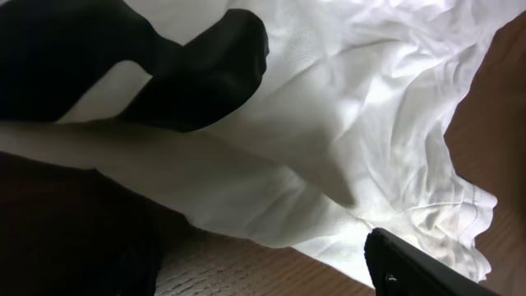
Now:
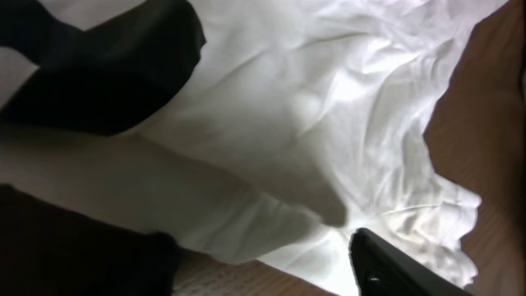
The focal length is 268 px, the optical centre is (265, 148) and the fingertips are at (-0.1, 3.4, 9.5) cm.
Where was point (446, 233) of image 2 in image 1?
[463, 231]
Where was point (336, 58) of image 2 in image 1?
[373, 65]
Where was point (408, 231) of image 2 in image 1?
[430, 226]
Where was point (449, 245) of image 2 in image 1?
[465, 243]
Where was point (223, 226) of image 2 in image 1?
[262, 215]
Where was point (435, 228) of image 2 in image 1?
[454, 224]
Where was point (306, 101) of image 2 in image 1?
[349, 106]
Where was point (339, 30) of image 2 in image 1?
[370, 36]
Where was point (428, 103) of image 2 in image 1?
[450, 105]
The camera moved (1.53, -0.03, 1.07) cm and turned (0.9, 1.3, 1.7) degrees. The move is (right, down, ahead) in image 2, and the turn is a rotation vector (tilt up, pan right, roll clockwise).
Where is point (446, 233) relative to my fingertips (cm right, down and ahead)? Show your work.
Same point in image 1: (463, 231)
Lens distortion: small
Without the rotation = (463, 231) rotated by (-0.9, -1.3, -1.7) degrees = (457, 228)
Parallax in x = 457 - 446 = 11 px
Pixels from centre = 457 - 265 = 192 px
Depth = (focal length × move right - pixels from centre × move ahead) / parallax = (268 × 1.53 - 192 × 1.07) / 11 = (410.04 - 205.44) / 11 = 204.6 / 11 = 18.6 cm
Right of the camera ≈ 12.8 cm
Down from the camera ≈ 6.0 cm
Offset = (right, down, depth) - fingertips = (12.8, 6.0, 18.6) - (-0.1, 3.4, 9.5) = (12.9, 2.6, 9.1) cm
If I closed now, would that point be between the fingertips? no
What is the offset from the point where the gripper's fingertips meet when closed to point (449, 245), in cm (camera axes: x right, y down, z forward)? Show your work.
Same point in image 1: (465, 243)
Lens distortion: small, but the parallax is too slight for a reliable depth
Estimated depth ≈ 18.3 cm
Right of the camera ≈ 12.7 cm
Down from the camera ≈ 6.7 cm
Offset = (right, down, depth) - fingertips = (12.7, 6.7, 18.3) - (-0.1, 3.4, 9.5) = (12.8, 3.3, 8.8) cm
If I closed now, would that point be between the fingertips? no
